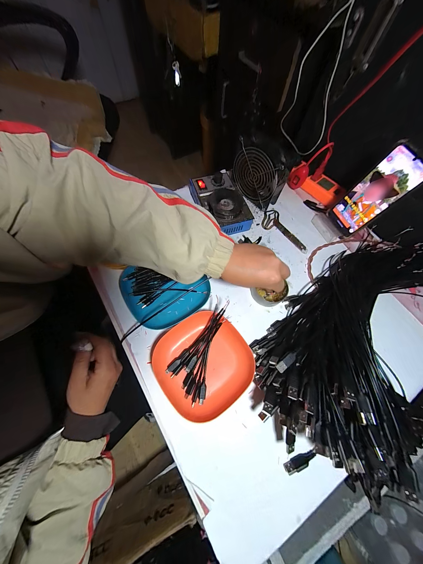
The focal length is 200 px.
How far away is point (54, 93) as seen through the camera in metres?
0.688

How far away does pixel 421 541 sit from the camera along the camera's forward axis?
46.3 cm

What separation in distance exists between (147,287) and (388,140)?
0.537 meters

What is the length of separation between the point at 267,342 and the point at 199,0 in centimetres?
90.5

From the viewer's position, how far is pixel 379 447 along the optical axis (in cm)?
23.3

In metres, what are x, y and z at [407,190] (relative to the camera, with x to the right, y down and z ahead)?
(0.323, -0.151, 0.322)

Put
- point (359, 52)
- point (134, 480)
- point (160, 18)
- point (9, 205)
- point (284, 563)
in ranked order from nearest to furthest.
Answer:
point (9, 205), point (359, 52), point (284, 563), point (134, 480), point (160, 18)

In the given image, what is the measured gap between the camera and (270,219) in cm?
45.8

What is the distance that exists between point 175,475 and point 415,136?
85.8 cm

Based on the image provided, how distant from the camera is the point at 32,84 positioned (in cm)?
67.0

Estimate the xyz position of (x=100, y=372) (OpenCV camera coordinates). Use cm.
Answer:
(-16.1, 13.1, 28.4)

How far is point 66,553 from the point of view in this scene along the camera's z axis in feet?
0.777

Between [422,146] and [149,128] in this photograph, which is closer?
[422,146]

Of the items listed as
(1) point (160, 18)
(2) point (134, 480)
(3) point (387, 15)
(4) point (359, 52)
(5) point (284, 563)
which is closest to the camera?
(3) point (387, 15)

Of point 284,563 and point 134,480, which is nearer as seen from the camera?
point 284,563

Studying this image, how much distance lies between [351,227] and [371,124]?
0.634ft

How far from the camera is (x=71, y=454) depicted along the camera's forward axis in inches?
10.58

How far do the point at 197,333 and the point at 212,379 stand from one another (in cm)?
7.6

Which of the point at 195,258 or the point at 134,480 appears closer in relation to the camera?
the point at 195,258

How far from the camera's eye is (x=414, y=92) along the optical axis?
32.6cm

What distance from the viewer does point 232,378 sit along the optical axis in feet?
0.986

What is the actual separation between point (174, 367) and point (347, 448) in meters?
0.239

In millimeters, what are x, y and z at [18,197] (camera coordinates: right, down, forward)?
(-186, -81, 189)
